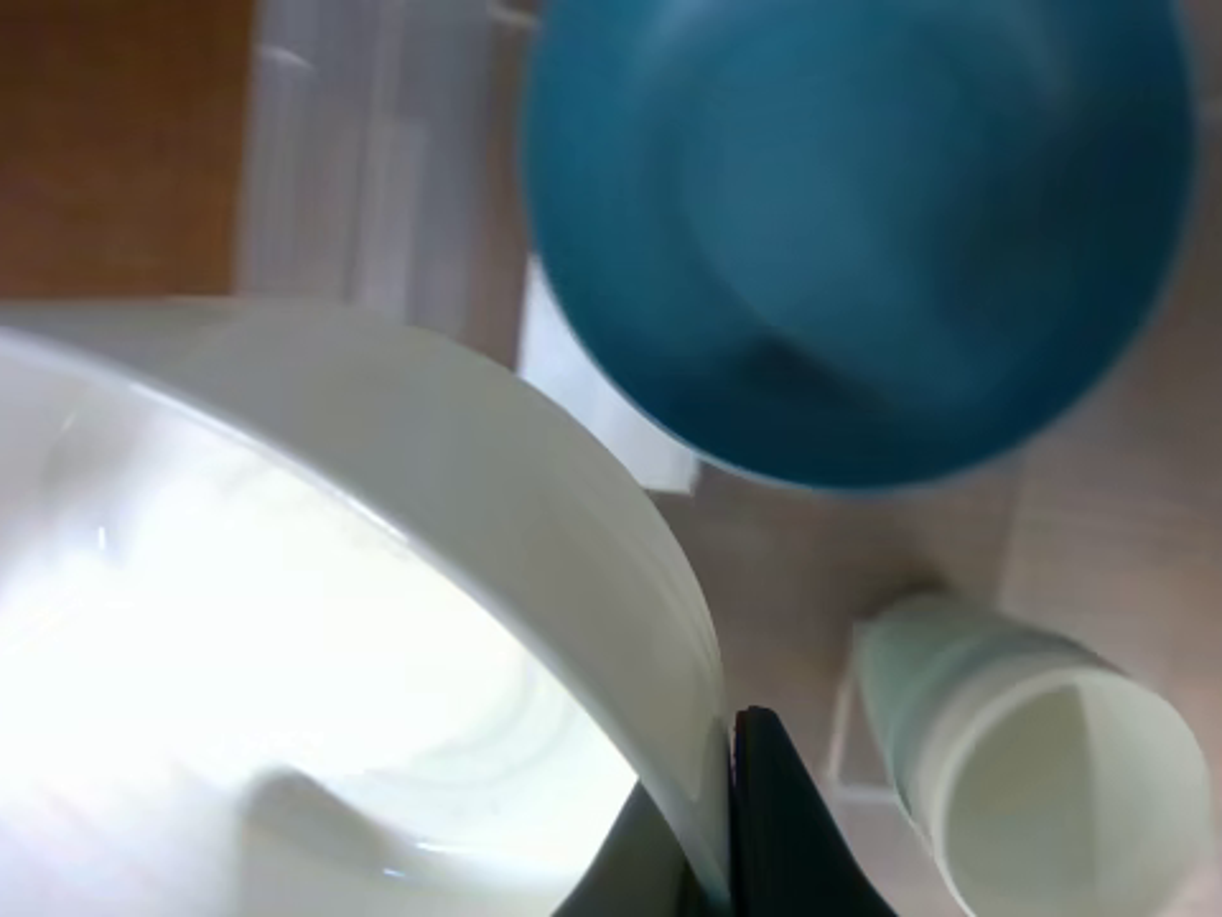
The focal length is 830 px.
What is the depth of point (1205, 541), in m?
0.353
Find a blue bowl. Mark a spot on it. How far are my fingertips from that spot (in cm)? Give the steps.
Where the fingertips would meet: at (725, 753), depth ≈ 9.5 cm
Blue bowl: at (859, 187), depth ≈ 29.8 cm
Forward = object depth − fingertip depth = 29.8 − 9.5 = 20.3 cm
Right of the fingertips ≈ 4.6 cm
Down from the fingertips ≈ -13.2 cm
Straight-line distance = √(forward² + right² + down²) = √(20.3² + 4.6² + (-13.2)²) = 24.6 cm
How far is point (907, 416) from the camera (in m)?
0.297
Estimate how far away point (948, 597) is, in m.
0.335
